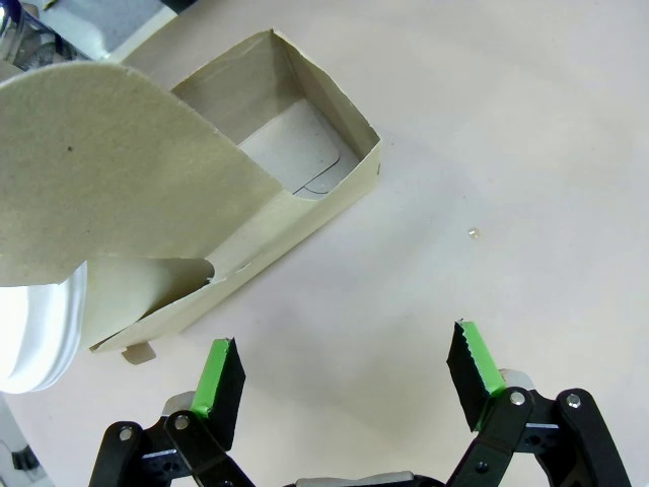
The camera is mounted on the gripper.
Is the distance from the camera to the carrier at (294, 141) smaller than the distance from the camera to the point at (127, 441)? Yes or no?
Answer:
No.
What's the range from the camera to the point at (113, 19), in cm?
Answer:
I'd say 140.9cm.
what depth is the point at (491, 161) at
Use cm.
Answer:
Close to 22.9cm.
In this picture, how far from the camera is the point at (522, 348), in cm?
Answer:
Maybe 22.0cm.
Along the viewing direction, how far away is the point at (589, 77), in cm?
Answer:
21.9cm or so.
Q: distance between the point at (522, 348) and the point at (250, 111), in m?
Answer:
About 0.243m.
